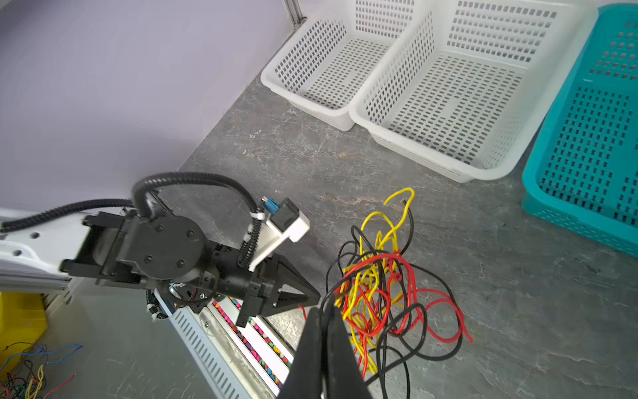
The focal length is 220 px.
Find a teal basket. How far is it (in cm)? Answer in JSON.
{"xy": [581, 169], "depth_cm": 35.9}
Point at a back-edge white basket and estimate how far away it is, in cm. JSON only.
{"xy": [453, 100], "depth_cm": 46.5}
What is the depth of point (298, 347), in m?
0.070
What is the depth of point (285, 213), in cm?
28.3
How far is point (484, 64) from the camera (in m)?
0.477
